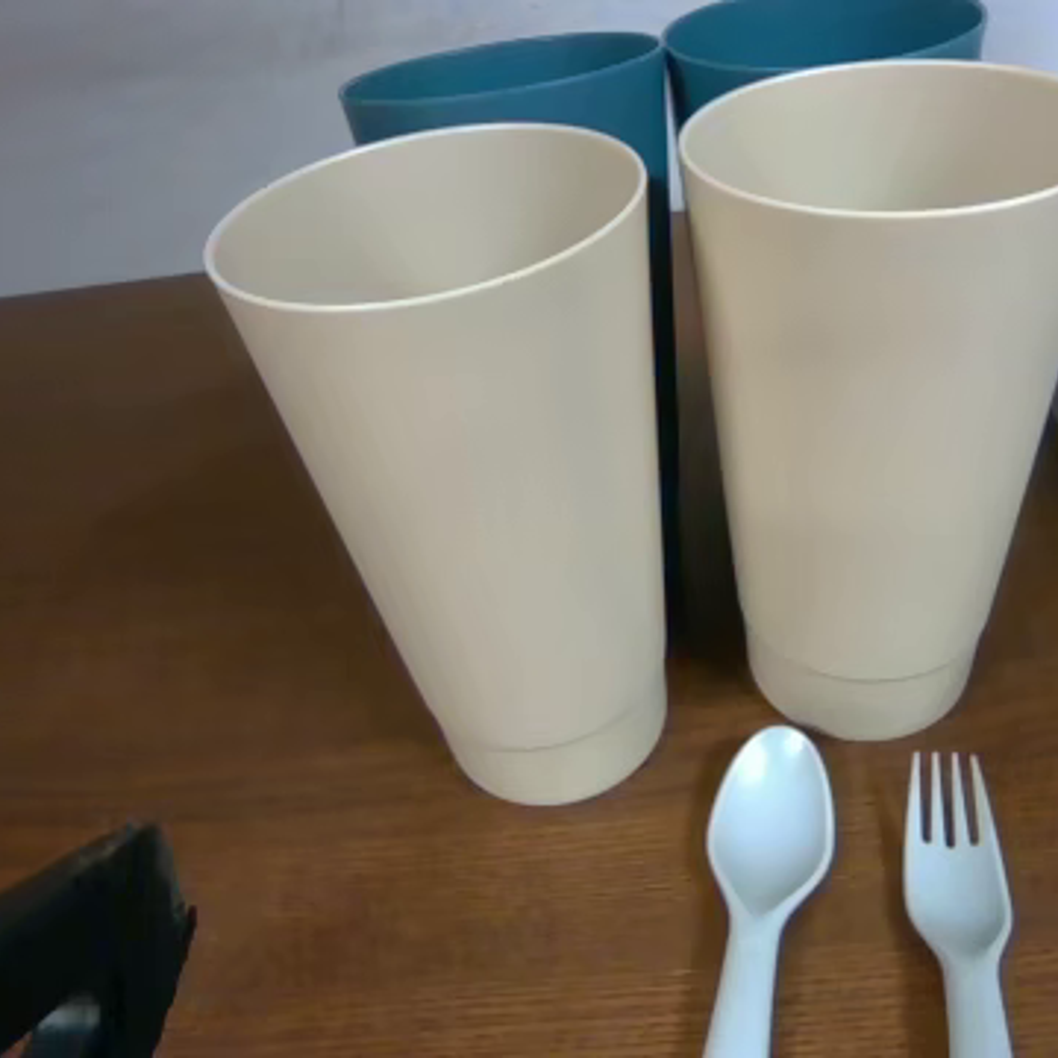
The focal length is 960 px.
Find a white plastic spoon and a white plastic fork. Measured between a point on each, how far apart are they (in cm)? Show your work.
White plastic spoon: pixel (771, 821), depth ≈ 25.7 cm
White plastic fork: pixel (953, 865), depth ≈ 24.5 cm
Difference across the image ≈ 4.6 cm
Depth difference = 25.7 - 24.5 = 1.2 cm
Distance = √(difference across the image² + depth difference²) = √(4.6² + 1.2²) = 4.8 cm
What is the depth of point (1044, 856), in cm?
24.9
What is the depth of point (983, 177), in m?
0.23
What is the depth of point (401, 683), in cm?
32.1
